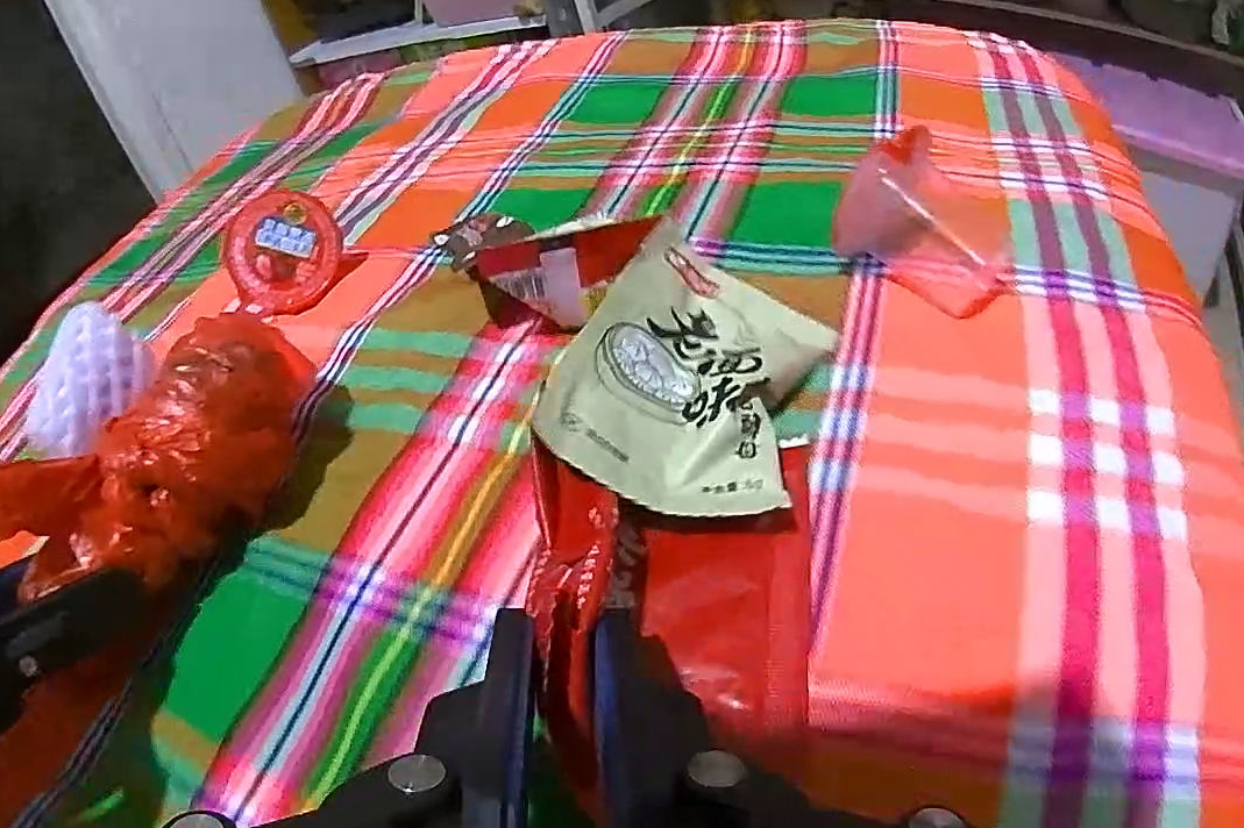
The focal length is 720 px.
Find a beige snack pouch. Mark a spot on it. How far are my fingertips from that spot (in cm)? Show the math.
Where the fingertips would meet: at (560, 652), depth ≈ 12.9 cm
Beige snack pouch: at (660, 394), depth ≈ 15.6 cm
Forward = object depth - fingertip depth = 15.6 - 12.9 = 2.7 cm
Right of the fingertips ≈ 2.2 cm
Down from the fingertips ≈ -5.0 cm
Distance = √(forward² + right² + down²) = √(2.7² + 2.2² + (-5.0)²) = 6.1 cm
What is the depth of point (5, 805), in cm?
14.2
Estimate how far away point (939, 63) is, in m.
0.279
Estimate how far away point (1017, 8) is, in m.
0.682
